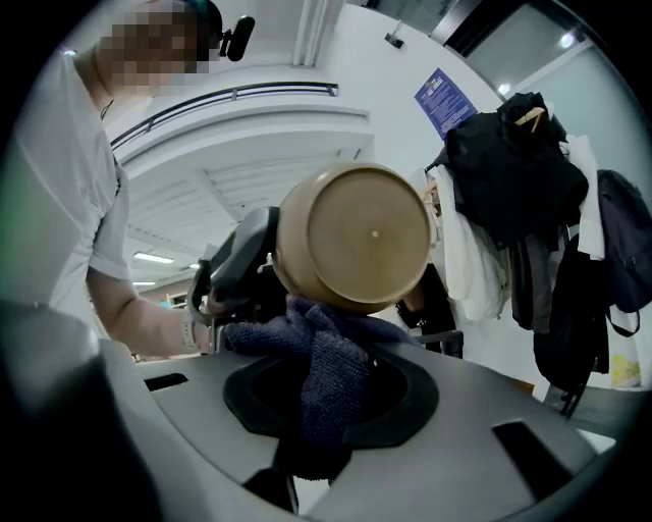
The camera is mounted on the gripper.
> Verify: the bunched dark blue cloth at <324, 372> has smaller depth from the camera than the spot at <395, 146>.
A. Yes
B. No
A
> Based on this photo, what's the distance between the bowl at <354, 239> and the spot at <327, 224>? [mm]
16 millimetres.
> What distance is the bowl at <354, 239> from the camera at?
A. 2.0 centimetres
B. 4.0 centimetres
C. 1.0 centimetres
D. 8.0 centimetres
D
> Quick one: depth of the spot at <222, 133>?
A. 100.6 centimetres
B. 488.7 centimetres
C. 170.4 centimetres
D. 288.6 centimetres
A
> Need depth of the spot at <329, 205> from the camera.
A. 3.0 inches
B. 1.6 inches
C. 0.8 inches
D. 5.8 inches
A
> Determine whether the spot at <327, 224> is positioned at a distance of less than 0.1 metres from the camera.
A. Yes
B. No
A
